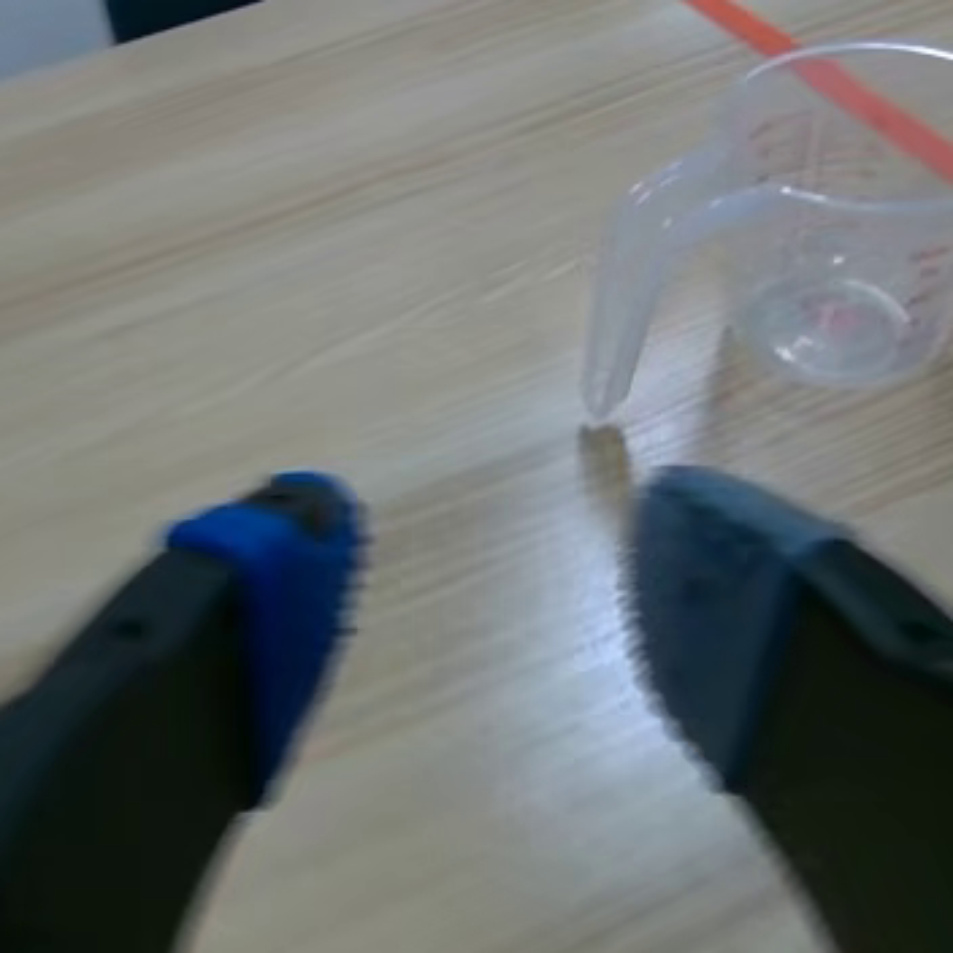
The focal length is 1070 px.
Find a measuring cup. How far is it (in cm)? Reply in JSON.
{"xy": [848, 236], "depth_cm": 30.1}
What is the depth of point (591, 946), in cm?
25.2
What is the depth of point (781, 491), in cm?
33.6
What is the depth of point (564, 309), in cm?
40.7
